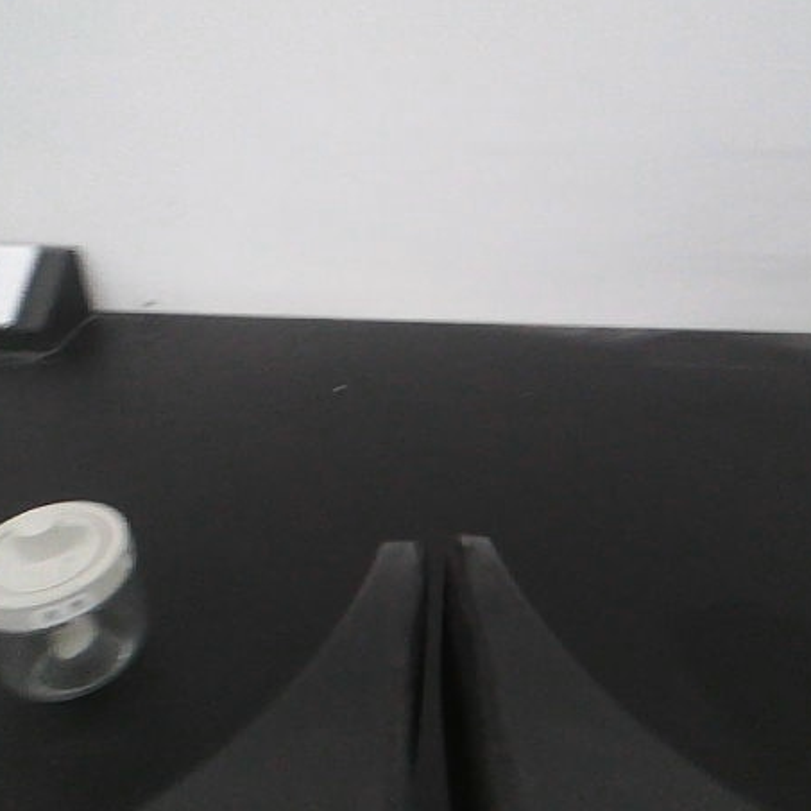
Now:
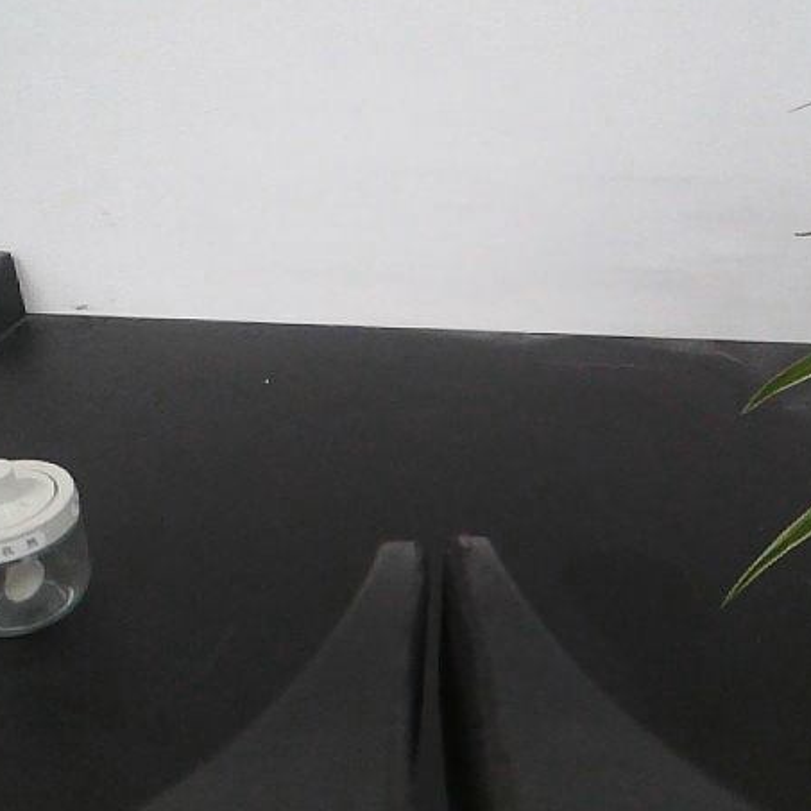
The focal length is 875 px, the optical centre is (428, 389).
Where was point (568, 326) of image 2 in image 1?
[674, 320]
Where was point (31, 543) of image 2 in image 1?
[75, 605]
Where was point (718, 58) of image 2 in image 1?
out of view
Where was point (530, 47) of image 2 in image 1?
[637, 5]
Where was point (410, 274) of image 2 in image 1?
[497, 265]
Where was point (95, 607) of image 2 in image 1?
[152, 663]
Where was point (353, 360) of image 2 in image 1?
[435, 363]
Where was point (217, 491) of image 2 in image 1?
[286, 522]
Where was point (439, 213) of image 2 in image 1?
[529, 198]
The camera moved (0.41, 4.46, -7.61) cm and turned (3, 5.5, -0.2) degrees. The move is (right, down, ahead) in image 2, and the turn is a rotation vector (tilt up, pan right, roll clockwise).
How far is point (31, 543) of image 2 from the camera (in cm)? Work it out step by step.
Match in image 1: (75, 605)
Lens distortion: small
Corrected for the turn = (75, 605) rotated by (-3, -5.5, 0.2) degrees = (-34, 664)
Shift in y = 664 - 543 = 121 px
Pixels from centre = 664 - 389 = 275 px
Depth = (focal length * move down - pixels from centre * move ahead) / shift = (875 * 4.46 - 275 * (-7.61)) / 121 = (3902.5 - (-2092.75)) / 121 = 5995.25 / 121 = 49.5 cm
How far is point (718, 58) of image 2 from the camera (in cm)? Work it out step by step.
Match in image 1: out of view, so can't triangulate
Estimated depth ~ 77.4 cm
